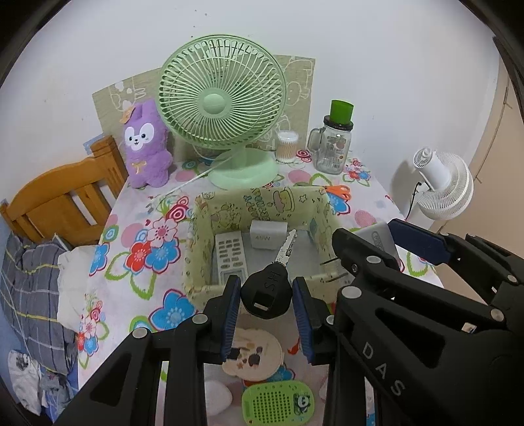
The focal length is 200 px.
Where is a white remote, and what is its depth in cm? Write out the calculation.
Location: (230, 256)
Endpoints: (215, 260), (245, 255)
Span in the image = √((245 - 215)² + (260 - 255)²) = 30 px
True span ≈ 4.5 cm
Distance from the camera = focal length × true span / span in the image = 200 × 4.5 / 30 = 30.0 cm
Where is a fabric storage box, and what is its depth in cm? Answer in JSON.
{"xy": [262, 205], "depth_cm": 30.9}
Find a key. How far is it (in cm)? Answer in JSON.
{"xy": [266, 290], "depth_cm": 11.3}
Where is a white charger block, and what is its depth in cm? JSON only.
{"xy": [267, 234], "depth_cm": 30.0}
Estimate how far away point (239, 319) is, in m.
0.262
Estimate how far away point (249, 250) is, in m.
0.328
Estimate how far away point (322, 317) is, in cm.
7.5
